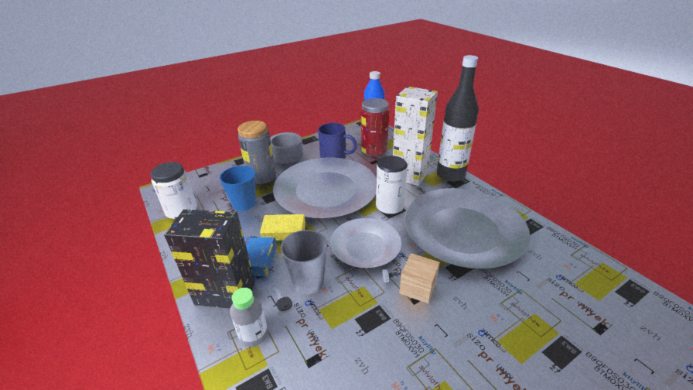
**Question:** What is the distance between the camera and the jar at (257, 150), in m?
**Answer:** 0.90 m

**Question:** Q: distance between the key at (282, 301) and the cube at (418, 278), in m?
**Answer:** 0.24 m

**Question:** camera to the key at (282, 301) distance pls
Answer in m.
**Answer:** 0.66 m

**Question:** Tell me which of pixel (444, 243) and the cube at (418, 278) is more distant from the lens.
**Answer:** pixel (444, 243)

**Question:** How much further away from here is pixel (486, 252) than pixel (198, 242), in m?
**Answer:** 0.18 m

